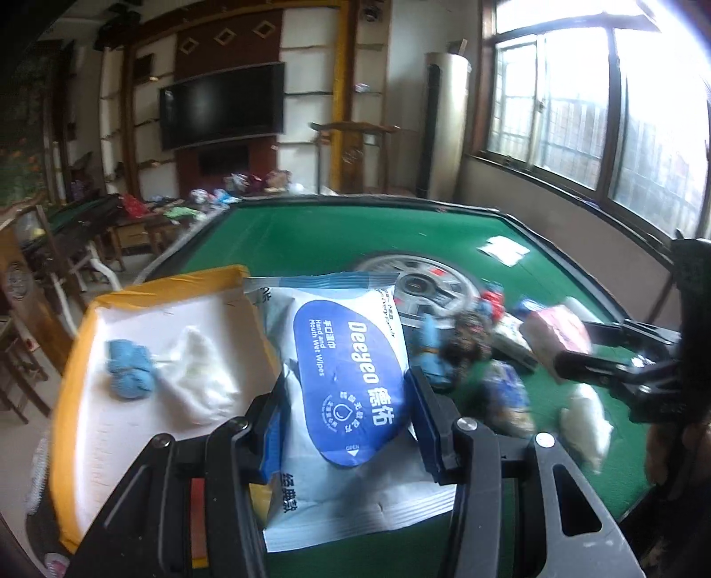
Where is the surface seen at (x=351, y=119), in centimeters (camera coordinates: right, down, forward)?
(-0.8, -159.2, 202.3)

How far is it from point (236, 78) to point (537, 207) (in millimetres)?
2535

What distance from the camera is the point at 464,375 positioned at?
0.246 metres

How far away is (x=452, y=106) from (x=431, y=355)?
2.232 m

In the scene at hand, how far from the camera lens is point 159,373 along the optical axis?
214mm

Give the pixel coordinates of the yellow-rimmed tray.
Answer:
(84, 338)

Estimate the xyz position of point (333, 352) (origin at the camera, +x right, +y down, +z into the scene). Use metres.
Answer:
(-0.008, 0.020, 0.107)

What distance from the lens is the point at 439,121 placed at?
1.745m

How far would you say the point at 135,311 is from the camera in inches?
11.16

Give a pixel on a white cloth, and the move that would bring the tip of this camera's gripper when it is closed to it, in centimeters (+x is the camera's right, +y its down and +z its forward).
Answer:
[200,378], offset (-13.1, 3.1, 7.3)

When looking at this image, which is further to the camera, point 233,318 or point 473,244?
point 473,244

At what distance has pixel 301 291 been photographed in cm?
11.9

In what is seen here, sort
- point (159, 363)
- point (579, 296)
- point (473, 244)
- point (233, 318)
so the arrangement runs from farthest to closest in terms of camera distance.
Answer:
point (473, 244) > point (579, 296) > point (233, 318) > point (159, 363)

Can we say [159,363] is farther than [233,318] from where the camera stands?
No

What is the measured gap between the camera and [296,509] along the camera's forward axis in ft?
0.237

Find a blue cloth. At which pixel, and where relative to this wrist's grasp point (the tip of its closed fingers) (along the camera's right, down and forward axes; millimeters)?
[130, 374], offset (-204, 32, 54)

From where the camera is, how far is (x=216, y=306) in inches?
12.75

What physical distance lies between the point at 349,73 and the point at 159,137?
6.304 ft

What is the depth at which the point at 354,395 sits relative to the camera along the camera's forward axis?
0.321ft

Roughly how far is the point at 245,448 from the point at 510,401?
0.225 meters
